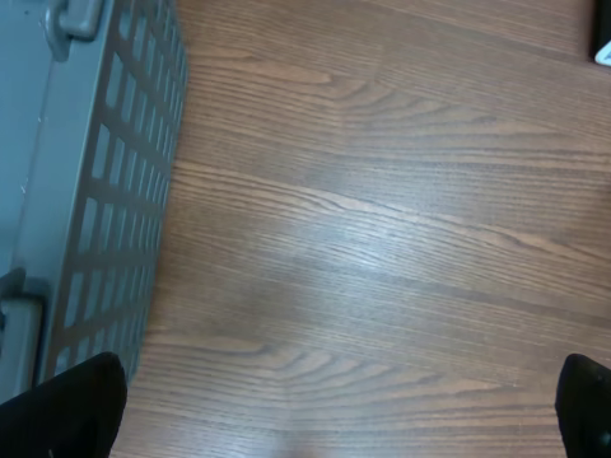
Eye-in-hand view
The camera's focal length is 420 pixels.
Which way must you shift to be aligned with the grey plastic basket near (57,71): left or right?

left

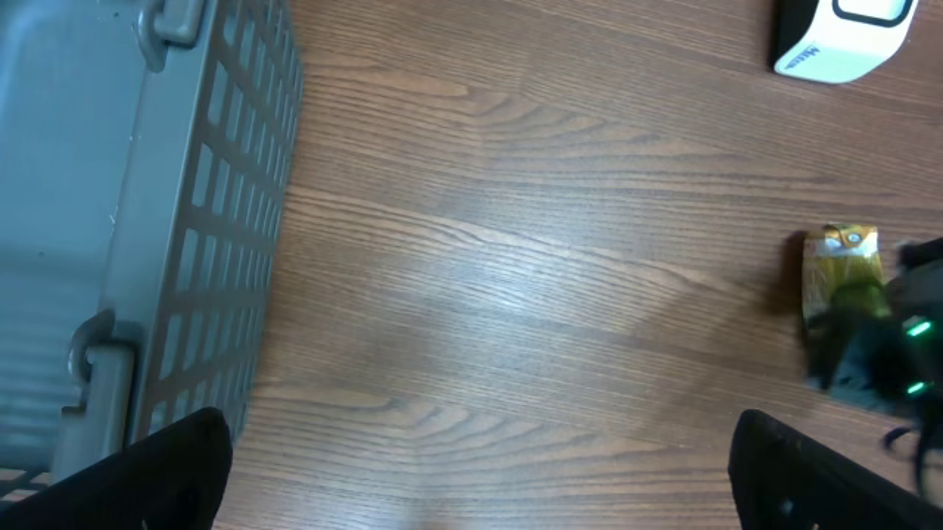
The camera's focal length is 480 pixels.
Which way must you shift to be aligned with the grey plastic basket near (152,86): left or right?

left

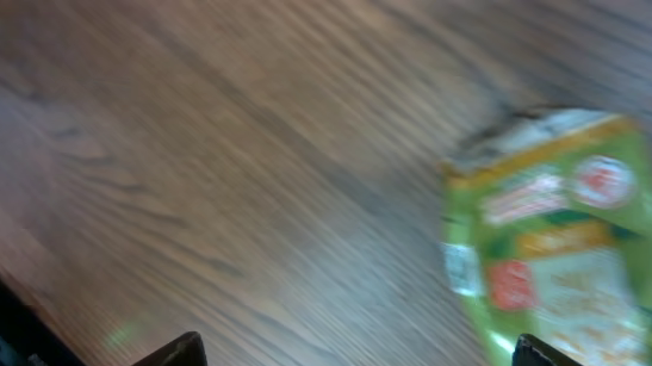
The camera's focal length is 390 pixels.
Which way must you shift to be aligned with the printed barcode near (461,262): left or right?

right

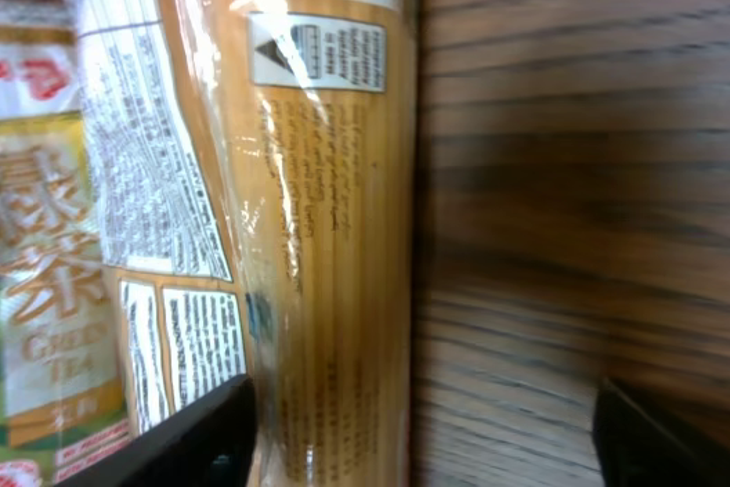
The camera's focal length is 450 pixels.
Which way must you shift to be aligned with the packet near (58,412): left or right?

left

